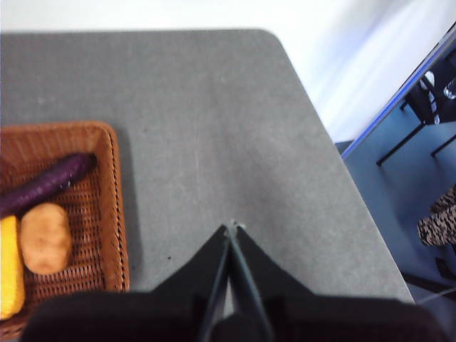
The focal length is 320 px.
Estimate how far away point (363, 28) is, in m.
0.944
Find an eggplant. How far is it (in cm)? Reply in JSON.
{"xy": [46, 184], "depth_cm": 44.8}
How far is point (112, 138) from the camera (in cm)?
50.1
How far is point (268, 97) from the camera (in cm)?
71.3
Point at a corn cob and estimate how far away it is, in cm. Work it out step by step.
Location: (9, 264)
Opposite edges: (12, 216), (12, 315)
Span in the image = 315 - 216 = 99 px
Actual span ≈ 12.4 cm
Depth = focal length × actual span / span in the image = 320 × 12.4 / 99 = 40.1 cm
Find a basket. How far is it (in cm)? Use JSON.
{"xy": [107, 206], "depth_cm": 47.1}
